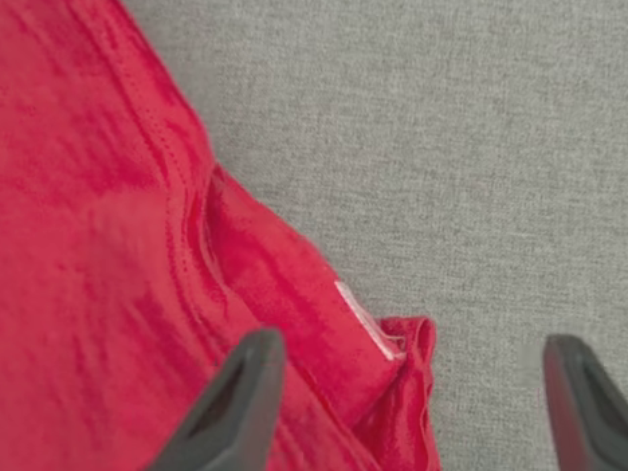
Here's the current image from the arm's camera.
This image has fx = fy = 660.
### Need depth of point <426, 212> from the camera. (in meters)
about 0.206 meters

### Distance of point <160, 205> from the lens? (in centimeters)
about 17.8 centimeters

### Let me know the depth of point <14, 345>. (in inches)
about 7.4 inches

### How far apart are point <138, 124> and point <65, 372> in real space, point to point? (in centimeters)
about 7.0 centimeters

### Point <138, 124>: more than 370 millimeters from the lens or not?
no

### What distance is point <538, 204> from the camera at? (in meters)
about 0.204 meters

